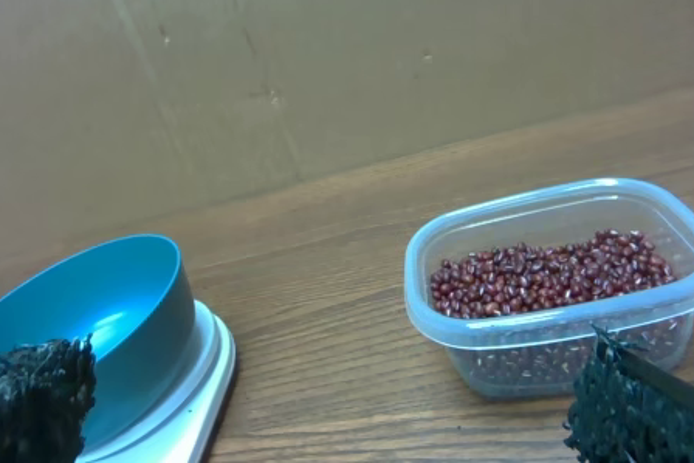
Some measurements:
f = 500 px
<question>After a left-right mirror of this image, would the part of the round blue bowl @ (113, 294) sit in the left or right half?
Options: left | right</question>
<answer>right</answer>
<question>From which side should air be blown at the round blue bowl @ (113, 294) to move it toward the photo's middle, right or left?
Options: left | right</question>
<answer>left</answer>
